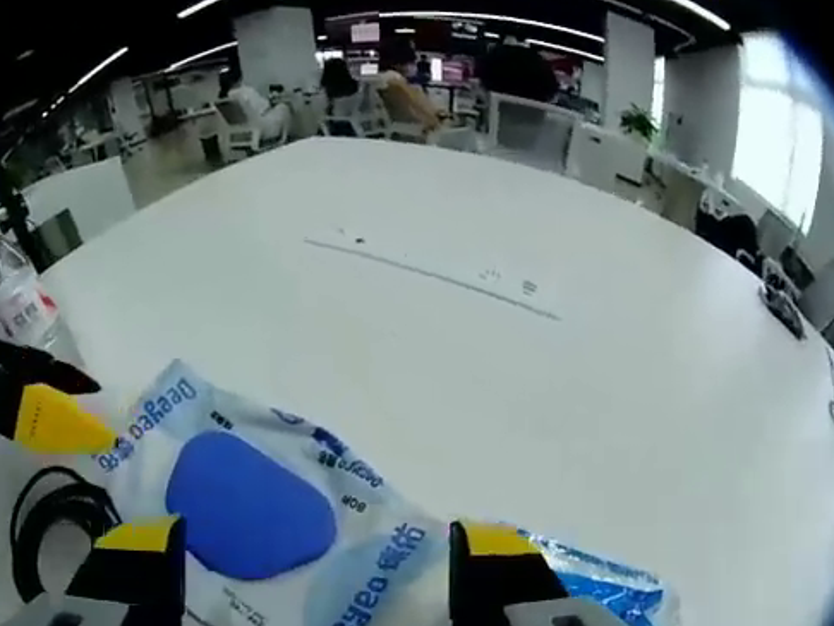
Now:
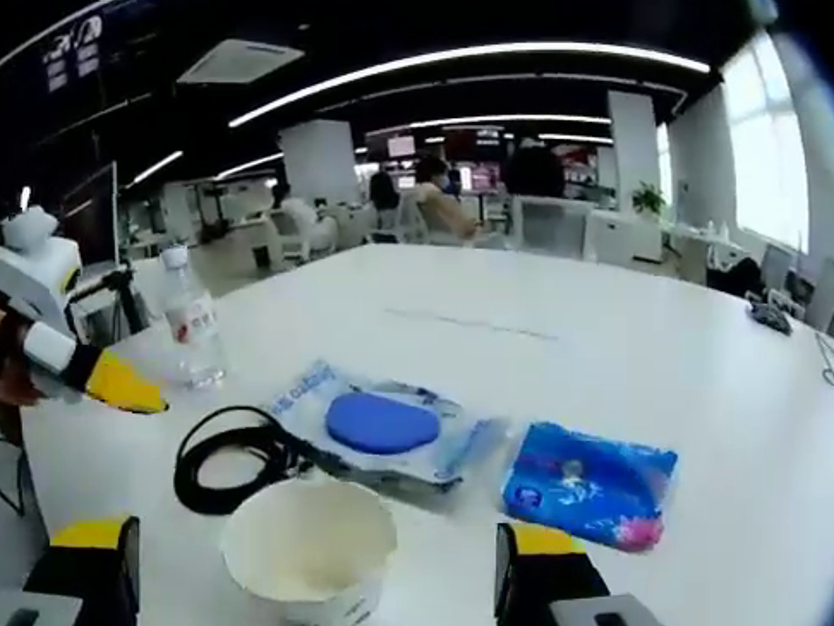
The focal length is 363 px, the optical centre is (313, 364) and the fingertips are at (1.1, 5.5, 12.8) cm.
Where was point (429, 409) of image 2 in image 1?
[323, 482]
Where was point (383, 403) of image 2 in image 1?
[253, 461]
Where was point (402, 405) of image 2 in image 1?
[281, 469]
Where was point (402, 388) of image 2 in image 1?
[291, 425]
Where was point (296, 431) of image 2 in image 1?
[127, 511]
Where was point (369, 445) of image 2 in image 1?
[217, 555]
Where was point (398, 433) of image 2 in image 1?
[266, 534]
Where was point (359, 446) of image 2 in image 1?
[202, 556]
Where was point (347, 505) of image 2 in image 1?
out of view
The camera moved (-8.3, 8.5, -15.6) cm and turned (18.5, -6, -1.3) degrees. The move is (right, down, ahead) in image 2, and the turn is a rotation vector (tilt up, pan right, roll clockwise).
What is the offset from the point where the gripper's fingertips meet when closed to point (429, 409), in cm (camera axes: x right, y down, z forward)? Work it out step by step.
In image 1: (323, 482)
Lens distortion: small
Corrected for the turn = (323, 482) rotated by (-18.5, 6, 1.3) degrees = (362, 635)
Shift in y = 635 - 409 = 226 px
Pixels from centre = 635 - 364 = 271 px
Depth = (focal length · move down - pixels from centre · move ahead) / shift = (363 · 8.5 - 271 · (-15.6)) / 226 = (3085.5 - (-4227.6)) / 226 = 7313.1 / 226 = 32.4 cm
Right of the camera ≈ 10.8 cm
Down from the camera ≈ 4.1 cm
From the fingertips = (right, down, depth) - fingertips = (10.8, 4.1, 32.4) - (1.1, 5.5, 12.8) = (9.7, -1.4, 19.6) cm
Would the fingertips close on that exact spot? no
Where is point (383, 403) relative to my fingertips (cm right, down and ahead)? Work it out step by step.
In image 1: (253, 461)
Lens distortion: small
Corrected for the turn = (253, 461) rotated by (-18.5, 6, 1.3) degrees = (282, 600)
Shift in y = 600 - 403 = 197 px
Pixels from centre = 600 - 364 = 236 px
Depth = (focal length · move down - pixels from centre · move ahead) / shift = (363 · 8.5 - 236 · (-15.6)) / 197 = (3085.5 - (-3681.6)) / 197 = 6767.1 / 197 = 34.4 cm
Right of the camera = (x - centre x) · depth / focal length = (383 - 313) · 34.4 / 363 = 6.6 cm
Down from the camera = (y - centre y) · depth / focal length = (403 - 364) · 34.4 / 363 = 3.7 cm
From the fingertips = (right, down, depth) - fingertips = (6.6, 3.7, 34.4) - (1.1, 5.5, 12.8) = (5.5, -1.8, 21.6) cm
Would the fingertips close on that exact spot? no
